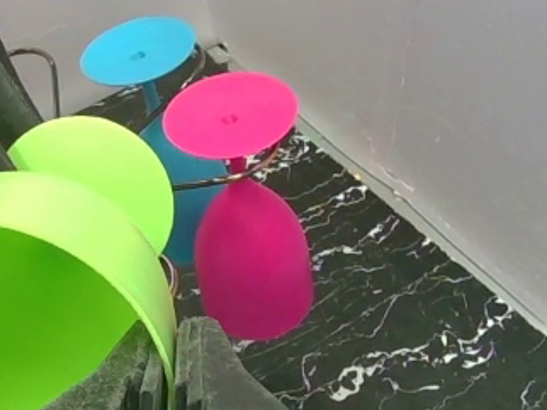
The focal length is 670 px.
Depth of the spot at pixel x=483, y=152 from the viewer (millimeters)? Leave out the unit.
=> 665
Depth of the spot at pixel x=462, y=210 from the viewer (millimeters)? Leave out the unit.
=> 726
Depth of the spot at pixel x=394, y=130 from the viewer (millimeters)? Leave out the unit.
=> 768
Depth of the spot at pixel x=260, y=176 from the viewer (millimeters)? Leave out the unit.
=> 830
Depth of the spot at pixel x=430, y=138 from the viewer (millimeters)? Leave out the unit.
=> 721
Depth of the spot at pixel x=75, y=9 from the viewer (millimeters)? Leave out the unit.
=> 901
